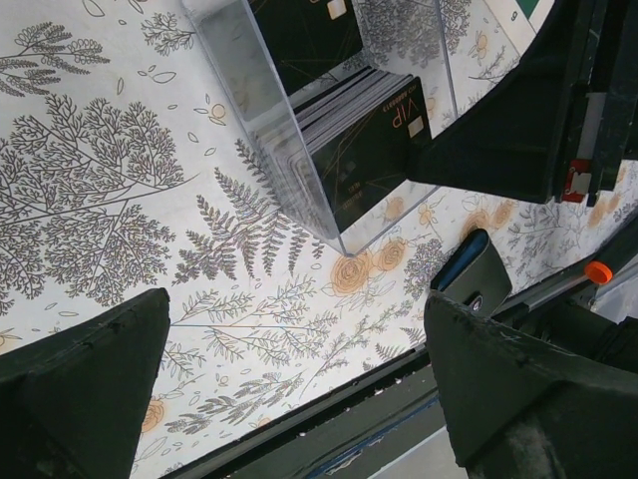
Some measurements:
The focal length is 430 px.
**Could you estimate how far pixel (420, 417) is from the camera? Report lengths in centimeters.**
47.8 cm

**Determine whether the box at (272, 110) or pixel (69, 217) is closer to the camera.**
pixel (69, 217)

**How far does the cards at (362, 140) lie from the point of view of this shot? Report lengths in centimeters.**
22.4 cm

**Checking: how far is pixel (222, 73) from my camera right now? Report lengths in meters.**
0.216 m

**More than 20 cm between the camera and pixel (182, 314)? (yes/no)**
yes

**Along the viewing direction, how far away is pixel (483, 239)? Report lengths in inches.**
15.9 in

